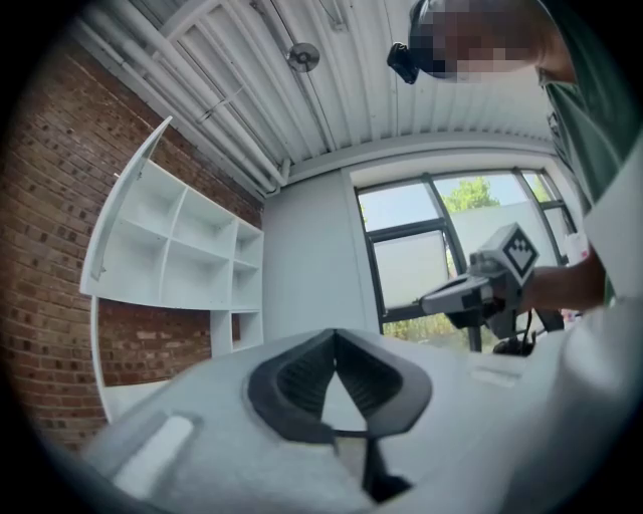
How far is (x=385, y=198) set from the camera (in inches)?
70.46

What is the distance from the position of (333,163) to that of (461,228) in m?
1.69

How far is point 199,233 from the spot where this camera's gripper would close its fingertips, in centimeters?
124.8

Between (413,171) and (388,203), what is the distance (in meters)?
0.56

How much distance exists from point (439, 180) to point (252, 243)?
2.39 meters

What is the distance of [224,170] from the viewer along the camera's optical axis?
1239mm

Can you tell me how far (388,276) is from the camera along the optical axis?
1.56 meters

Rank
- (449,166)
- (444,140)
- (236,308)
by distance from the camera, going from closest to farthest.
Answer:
(236,308), (444,140), (449,166)

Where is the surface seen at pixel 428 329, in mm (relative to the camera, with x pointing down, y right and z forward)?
(767, 1018, 1294)

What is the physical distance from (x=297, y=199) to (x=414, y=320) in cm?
185.2

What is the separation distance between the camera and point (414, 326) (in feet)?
4.40

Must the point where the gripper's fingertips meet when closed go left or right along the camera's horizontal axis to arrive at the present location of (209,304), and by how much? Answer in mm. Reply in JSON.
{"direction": "left", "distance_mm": 826}

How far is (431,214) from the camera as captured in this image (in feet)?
5.21

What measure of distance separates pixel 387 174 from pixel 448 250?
3.833 ft

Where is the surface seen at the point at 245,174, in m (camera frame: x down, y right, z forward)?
(-0.822, -0.842, 1.323)

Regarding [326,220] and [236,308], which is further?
[326,220]

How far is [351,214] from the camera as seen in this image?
4.823 ft

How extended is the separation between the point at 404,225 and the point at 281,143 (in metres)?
1.65

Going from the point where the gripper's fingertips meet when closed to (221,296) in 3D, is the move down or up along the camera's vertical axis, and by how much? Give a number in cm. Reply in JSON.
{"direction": "down", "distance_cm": 21.9}

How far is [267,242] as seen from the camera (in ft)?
5.45

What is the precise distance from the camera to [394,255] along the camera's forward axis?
1.60 m

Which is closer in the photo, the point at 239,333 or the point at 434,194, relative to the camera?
the point at 239,333

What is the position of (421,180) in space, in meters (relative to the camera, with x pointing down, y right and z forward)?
(-0.997, 1.234, 1.719)

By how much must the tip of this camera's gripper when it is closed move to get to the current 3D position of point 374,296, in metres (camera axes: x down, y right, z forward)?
(0.295, 0.371, 1.097)

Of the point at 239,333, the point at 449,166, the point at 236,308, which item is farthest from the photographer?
the point at 449,166

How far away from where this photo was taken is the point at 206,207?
813 millimetres
